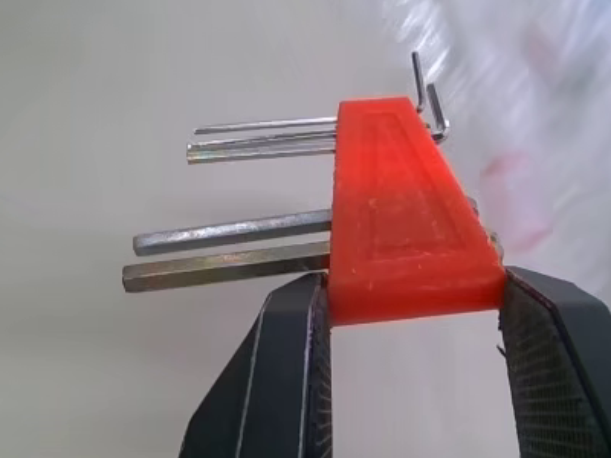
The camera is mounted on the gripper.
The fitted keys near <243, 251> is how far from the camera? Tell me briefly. Roughly 11.1 cm.
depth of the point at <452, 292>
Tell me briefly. The point at <452, 292> sits about 9.1 cm away.
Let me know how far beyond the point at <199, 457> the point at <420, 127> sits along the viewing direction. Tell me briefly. 7.2 cm.
